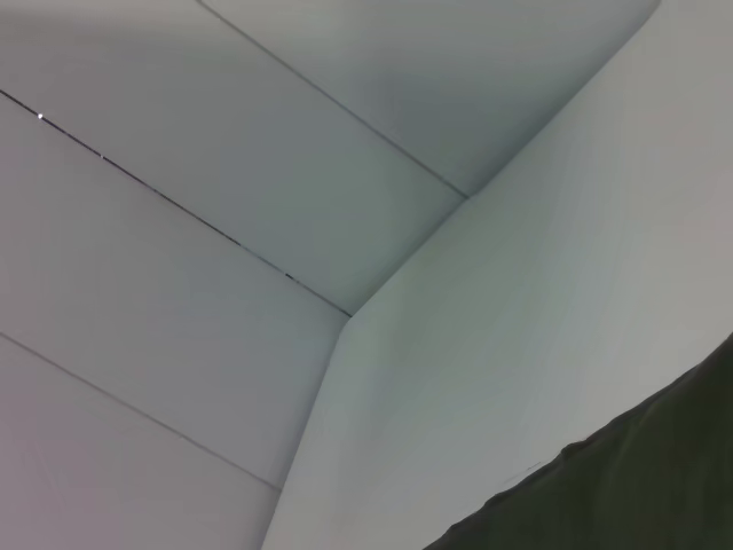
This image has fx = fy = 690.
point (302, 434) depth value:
116.0 cm.
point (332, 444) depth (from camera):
97.7 cm.
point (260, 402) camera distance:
115.3 cm.
